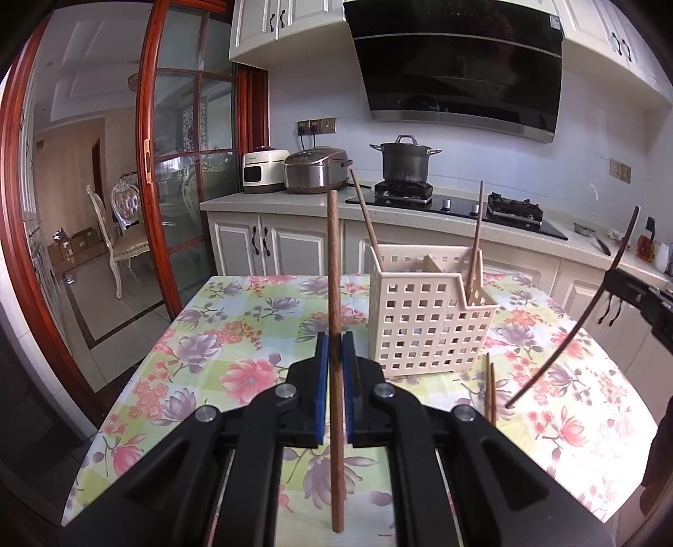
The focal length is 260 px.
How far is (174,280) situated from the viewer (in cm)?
121.6

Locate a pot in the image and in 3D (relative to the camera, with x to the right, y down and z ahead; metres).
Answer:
(405, 162), at (0.267, -0.434, 0.892)

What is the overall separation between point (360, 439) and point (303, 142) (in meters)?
1.617

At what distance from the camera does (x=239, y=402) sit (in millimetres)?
269

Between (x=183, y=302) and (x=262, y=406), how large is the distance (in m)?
1.568

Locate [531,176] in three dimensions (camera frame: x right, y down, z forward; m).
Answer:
(0.960, -0.490, 0.934)

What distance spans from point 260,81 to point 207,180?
0.759m

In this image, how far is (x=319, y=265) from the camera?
3.281ft

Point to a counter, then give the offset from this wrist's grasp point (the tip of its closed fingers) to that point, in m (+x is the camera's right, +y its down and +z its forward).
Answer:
[421,213], offset (0.265, -0.228, 0.623)

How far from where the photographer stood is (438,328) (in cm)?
26.7

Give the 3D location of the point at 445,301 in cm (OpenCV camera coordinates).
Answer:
(11.4, 2.5, 25.1)

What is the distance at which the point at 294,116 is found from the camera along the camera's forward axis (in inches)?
53.93

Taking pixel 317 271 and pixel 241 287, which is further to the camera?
pixel 317 271

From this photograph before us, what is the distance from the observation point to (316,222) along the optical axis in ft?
3.039

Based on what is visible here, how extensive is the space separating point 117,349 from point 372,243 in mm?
1877

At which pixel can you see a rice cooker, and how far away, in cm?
[315, 171], 107.9 cm

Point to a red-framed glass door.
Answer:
(186, 169)

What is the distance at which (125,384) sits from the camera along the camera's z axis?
101.6 centimetres

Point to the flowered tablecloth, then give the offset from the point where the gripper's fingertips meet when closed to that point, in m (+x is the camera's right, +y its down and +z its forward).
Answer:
[218,336], offset (-0.186, 0.061, 0.250)

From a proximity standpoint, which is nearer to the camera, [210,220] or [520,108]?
[520,108]

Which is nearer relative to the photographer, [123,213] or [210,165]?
[210,165]

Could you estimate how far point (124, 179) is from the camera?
2660mm

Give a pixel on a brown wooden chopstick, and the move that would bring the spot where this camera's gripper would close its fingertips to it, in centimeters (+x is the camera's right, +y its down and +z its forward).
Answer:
(334,295), offset (0.0, -2.4, 1.4)
